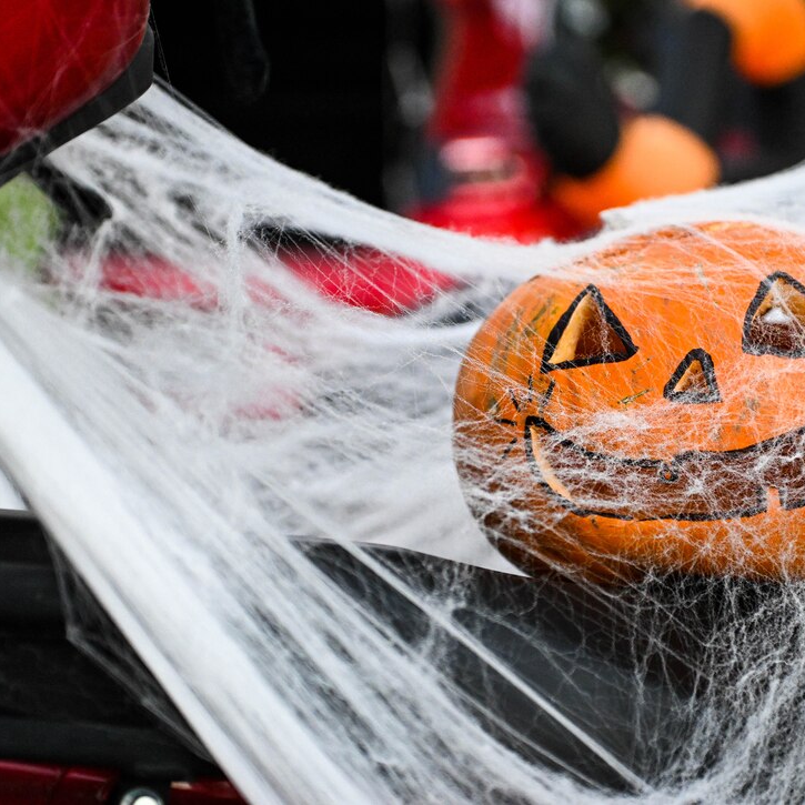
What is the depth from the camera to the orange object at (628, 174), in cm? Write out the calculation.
Edges: (551, 197), (708, 145)
Physical size parallel to the image plane: about 20.1 cm
Size in pixels = sqrt((708 - 551)^2 + (197 - 145)^2) = 165 px
Focal length: about 3540 px
Depth = focal length * physical size / size in pixels = 3540 * 20.1 / 165 = 431.2 cm
